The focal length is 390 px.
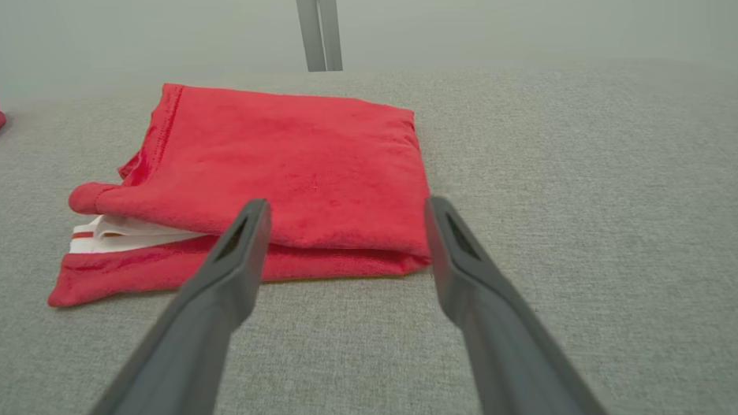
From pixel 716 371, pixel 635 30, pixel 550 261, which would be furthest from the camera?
pixel 635 30

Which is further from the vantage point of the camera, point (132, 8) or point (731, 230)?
point (132, 8)

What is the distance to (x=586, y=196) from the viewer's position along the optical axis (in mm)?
259

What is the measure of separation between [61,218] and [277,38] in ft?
1.984

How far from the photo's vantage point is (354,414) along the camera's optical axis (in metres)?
0.177

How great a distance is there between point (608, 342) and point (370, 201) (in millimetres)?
131

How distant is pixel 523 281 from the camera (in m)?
0.215

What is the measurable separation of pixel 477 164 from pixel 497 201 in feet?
0.132

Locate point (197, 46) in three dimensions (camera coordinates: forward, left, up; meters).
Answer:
(0.782, 0.365, 0.344)

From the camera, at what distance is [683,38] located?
0.703m

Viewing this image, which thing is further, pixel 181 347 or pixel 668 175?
pixel 668 175

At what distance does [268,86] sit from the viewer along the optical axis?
0.440 meters

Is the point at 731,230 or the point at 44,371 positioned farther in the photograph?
the point at 731,230

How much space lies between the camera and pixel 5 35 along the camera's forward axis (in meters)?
0.790

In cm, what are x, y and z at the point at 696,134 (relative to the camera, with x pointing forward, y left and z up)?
(31.3, -25.2, 5.7)

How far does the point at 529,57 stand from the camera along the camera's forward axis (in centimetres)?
73.8

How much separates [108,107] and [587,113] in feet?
1.637

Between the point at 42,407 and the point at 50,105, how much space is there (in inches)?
17.21

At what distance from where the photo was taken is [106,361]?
197 millimetres

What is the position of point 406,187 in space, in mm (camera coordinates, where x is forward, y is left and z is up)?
(235, -22, 12)

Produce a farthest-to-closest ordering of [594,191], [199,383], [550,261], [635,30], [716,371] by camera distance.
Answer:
1. [635,30]
2. [594,191]
3. [550,261]
4. [716,371]
5. [199,383]

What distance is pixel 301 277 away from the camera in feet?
0.721

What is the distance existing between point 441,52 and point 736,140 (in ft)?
1.729
